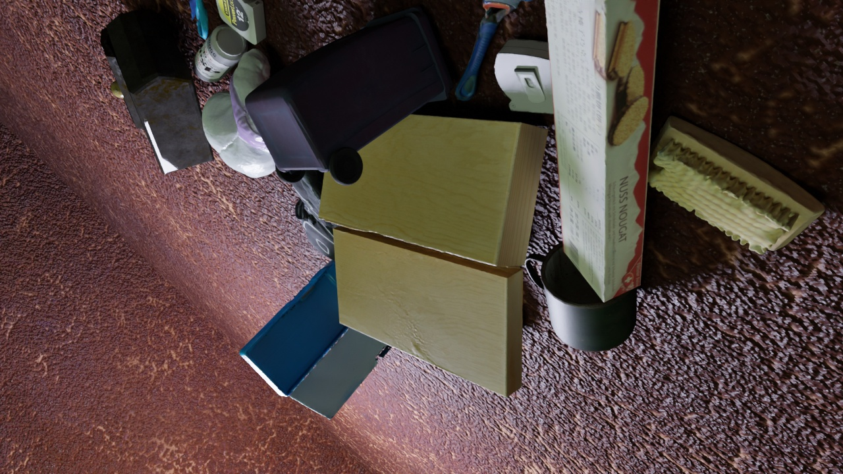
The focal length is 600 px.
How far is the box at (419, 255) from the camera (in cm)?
60.9
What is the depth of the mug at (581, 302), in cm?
57.9
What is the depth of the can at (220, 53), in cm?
75.7
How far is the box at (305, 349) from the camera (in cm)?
86.9
